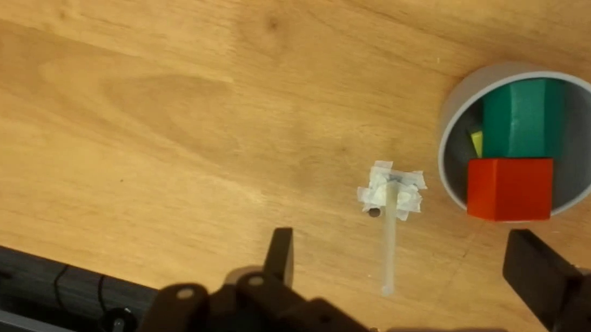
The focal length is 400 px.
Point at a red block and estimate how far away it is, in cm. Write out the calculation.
Location: (511, 188)
Opposite edges: (509, 158), (509, 222)
Span in pixels = 222 - 158 = 64 px
Physical span ≈ 3.2 cm
Depth = focal length × physical span / span in pixels = 400 × 3.2 / 64 = 20.0 cm
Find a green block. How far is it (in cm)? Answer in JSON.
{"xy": [522, 118], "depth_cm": 19.2}
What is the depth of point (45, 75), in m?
0.288
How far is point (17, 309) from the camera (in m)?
1.649
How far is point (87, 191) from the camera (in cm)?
33.7
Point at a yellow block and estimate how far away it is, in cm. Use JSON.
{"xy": [477, 143], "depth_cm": 23.5}
